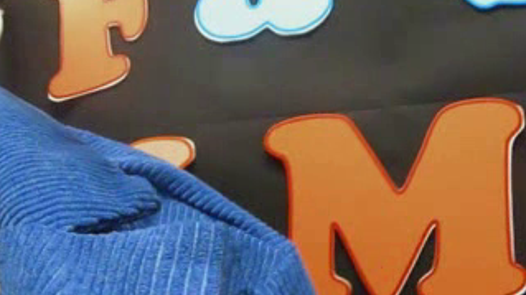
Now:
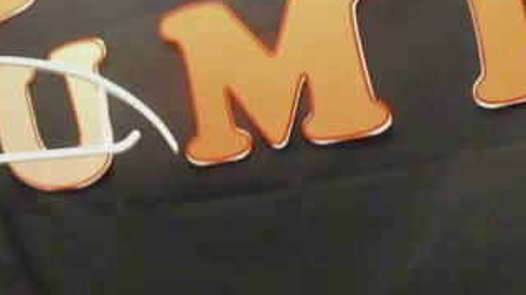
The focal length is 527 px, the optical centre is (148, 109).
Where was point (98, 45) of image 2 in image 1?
[187, 146]
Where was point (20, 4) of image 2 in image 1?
[108, 79]
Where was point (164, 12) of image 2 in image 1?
[275, 120]
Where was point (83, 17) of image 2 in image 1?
[178, 108]
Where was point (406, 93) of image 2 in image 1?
out of view
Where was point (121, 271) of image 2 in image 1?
out of view
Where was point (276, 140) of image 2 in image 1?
out of view
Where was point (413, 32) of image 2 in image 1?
out of view
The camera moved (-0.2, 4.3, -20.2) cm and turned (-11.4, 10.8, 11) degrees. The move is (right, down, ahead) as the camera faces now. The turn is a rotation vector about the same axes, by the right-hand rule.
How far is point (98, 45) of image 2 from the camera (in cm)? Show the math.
Same point in image 1: (187, 146)
Lens distortion: too large to triangulate
Depth by eye ≈ 110.0 cm
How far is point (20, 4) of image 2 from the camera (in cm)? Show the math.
Same point in image 1: (108, 79)
Lens distortion: too large to triangulate
Depth by eye ≈ 116.9 cm
